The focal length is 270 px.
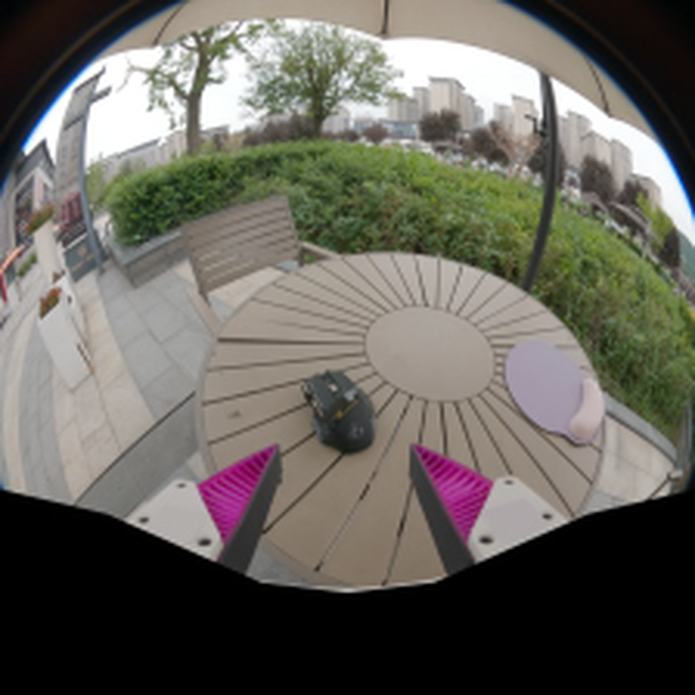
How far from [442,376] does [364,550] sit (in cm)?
29.0

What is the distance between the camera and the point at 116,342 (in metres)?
1.604

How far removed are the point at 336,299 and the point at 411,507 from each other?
0.438 m

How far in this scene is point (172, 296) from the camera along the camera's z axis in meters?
2.073

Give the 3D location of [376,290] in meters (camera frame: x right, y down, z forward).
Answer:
(0.067, -0.130, 0.615)

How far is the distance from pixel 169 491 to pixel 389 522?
254 mm

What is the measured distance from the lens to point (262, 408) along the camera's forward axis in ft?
1.229

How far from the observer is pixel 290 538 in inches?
9.43

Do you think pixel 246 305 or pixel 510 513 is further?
pixel 246 305

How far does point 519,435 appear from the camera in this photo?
33.1 centimetres

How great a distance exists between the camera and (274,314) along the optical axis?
0.541 metres

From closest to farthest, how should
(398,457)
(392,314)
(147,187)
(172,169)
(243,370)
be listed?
(398,457) → (243,370) → (392,314) → (147,187) → (172,169)

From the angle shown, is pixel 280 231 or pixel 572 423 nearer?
pixel 572 423

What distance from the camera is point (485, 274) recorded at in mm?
712

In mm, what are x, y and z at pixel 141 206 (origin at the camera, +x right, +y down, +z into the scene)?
(-2290, -1552, 1990)

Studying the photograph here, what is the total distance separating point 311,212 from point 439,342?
2.217 metres

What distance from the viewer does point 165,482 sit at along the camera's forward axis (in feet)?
3.104

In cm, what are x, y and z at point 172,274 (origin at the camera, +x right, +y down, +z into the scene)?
(-188.3, -77.1, 238.8)

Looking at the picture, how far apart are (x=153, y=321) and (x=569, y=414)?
249.3 centimetres

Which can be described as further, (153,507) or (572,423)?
(572,423)

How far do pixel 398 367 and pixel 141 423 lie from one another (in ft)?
4.877

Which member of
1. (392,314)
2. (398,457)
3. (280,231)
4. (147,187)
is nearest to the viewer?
(398,457)

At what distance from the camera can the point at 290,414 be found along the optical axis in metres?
0.369
